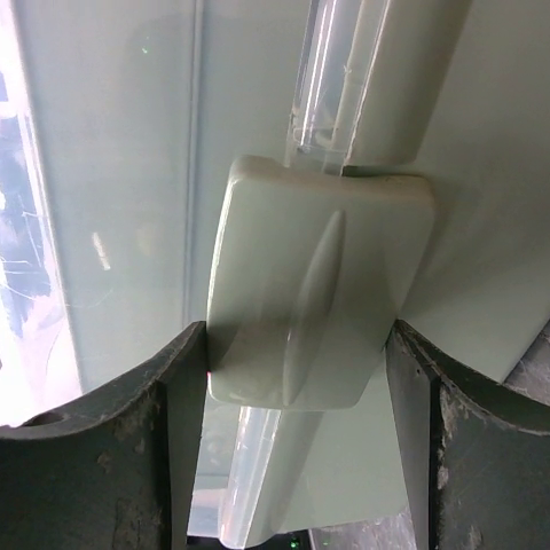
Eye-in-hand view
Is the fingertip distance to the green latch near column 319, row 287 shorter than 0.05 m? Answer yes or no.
Yes
